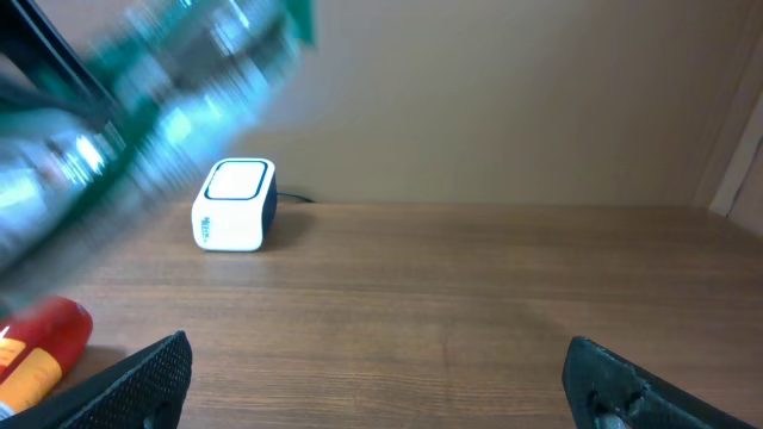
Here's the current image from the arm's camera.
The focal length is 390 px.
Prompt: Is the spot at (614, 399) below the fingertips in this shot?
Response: Yes.

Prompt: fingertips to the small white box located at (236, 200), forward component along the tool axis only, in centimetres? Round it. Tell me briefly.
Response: 38 centimeters along the approach axis.

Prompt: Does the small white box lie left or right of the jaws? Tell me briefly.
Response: Confirmed: left.

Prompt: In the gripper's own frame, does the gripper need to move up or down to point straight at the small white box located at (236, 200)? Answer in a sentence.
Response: It's down.

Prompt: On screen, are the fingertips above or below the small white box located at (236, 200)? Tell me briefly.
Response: In the frame, the fingertips are below the small white box located at (236, 200).

